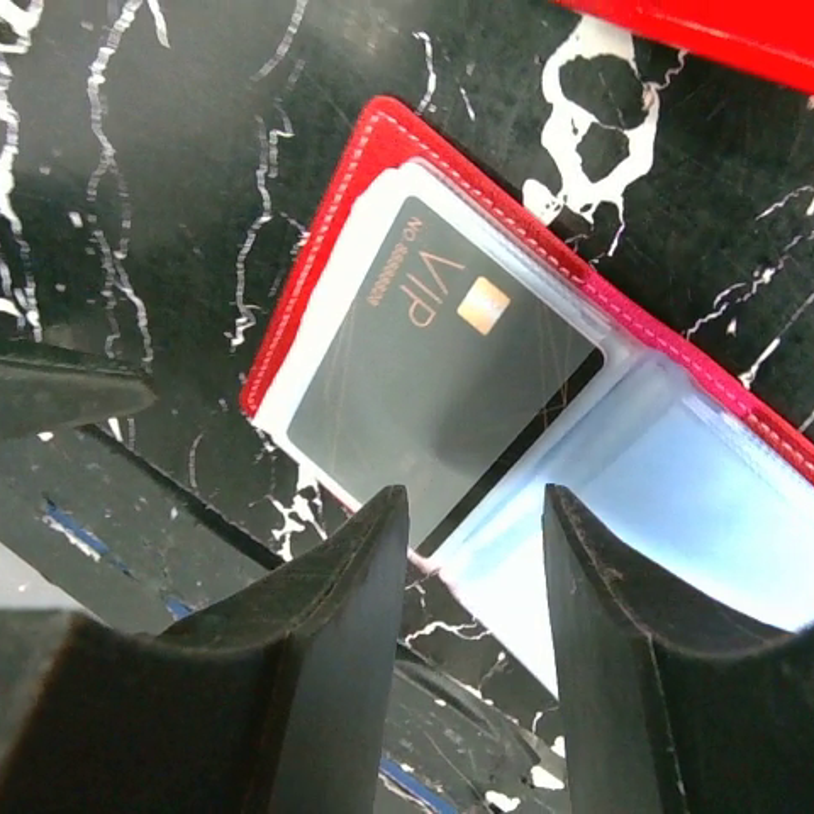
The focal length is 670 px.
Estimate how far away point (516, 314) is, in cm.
13.9
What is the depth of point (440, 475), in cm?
17.0
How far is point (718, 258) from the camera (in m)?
0.125
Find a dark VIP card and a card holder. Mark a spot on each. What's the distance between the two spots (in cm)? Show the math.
Dark VIP card: at (451, 365), depth ≈ 15.3 cm
Card holder: at (692, 470), depth ≈ 13.9 cm
Offset in the image plane ≈ 5.6 cm
Depth offset = 15.3 - 13.9 = 1.4 cm
Straight-line distance = sqrt(offset in the image plane^2 + depth offset^2) = sqrt(5.6^2 + 1.4^2) = 5.8 cm
